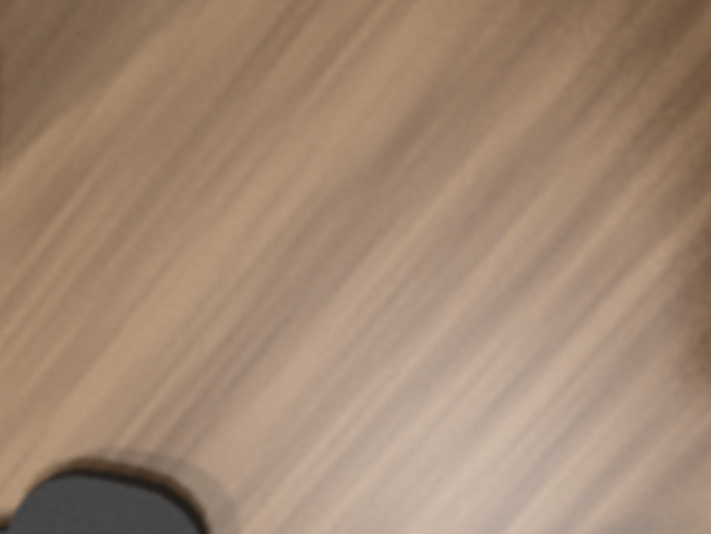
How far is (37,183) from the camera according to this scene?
8.33 inches

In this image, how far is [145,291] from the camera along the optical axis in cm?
21.3

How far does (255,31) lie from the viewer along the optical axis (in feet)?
0.664

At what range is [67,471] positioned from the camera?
8.62 inches

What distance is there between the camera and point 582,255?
0.662ft

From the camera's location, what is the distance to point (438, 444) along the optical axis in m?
0.211

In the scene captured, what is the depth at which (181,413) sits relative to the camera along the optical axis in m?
0.216
